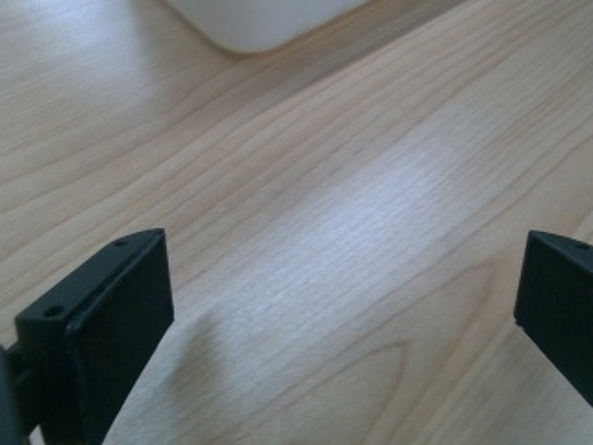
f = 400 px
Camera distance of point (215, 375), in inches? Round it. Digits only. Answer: 4
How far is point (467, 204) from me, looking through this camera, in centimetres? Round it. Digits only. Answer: 14
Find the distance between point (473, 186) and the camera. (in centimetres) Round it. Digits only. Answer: 14
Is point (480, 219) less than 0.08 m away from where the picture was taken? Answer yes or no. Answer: No.
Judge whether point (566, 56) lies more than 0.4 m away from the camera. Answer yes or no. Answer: No.
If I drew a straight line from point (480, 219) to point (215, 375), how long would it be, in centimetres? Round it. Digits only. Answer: 10
